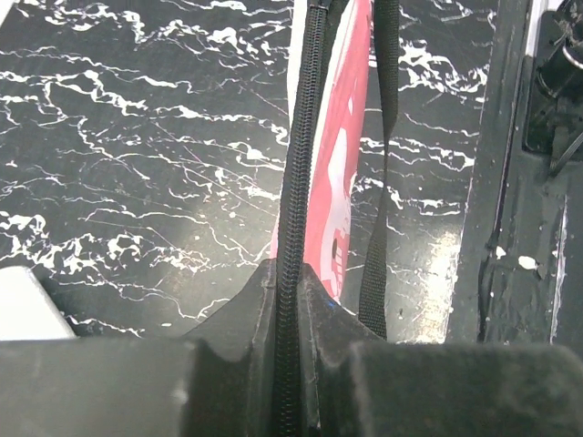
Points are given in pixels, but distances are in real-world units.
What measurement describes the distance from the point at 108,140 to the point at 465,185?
0.444m

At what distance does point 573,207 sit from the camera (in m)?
0.426

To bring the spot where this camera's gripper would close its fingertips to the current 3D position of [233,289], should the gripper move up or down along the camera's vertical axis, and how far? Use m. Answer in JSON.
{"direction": "down", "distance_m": 0.060}

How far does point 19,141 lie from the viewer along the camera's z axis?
52.8 centimetres

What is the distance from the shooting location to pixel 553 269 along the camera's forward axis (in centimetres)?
41.0

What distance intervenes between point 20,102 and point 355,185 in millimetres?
477

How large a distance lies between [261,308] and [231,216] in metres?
0.375

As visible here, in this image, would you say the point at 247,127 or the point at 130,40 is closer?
the point at 247,127

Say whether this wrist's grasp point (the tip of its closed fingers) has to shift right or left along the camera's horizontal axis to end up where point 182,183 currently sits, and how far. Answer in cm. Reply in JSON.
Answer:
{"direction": "left", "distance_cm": 13.1}

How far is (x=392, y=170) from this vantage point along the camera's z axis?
1.512ft

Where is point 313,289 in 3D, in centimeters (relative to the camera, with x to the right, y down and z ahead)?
(0.6, 2.0, 11.0)

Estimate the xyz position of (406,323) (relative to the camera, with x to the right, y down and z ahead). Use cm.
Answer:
(12.0, 11.0, 40.9)

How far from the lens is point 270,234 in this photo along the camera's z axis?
45.2 cm

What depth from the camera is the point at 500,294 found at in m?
0.412

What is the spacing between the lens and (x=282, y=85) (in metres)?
0.509

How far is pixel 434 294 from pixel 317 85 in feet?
1.102

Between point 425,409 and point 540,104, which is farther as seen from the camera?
point 540,104

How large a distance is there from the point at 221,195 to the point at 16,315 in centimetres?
24.5

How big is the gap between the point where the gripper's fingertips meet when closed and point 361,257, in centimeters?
29.7

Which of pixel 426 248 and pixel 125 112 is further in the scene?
pixel 125 112

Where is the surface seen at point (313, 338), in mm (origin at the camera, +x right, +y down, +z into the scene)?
(4, 24, 78)

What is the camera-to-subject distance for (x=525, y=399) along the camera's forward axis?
3.0 cm

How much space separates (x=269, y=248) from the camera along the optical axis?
0.448 m

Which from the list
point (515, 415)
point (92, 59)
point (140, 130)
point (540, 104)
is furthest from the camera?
point (92, 59)

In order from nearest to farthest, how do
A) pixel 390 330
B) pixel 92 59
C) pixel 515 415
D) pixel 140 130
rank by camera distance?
1. pixel 515 415
2. pixel 390 330
3. pixel 140 130
4. pixel 92 59

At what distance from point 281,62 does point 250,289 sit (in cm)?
46.7

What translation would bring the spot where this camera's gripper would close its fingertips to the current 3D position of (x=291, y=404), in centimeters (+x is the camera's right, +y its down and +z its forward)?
(0.2, 2.9, -4.8)
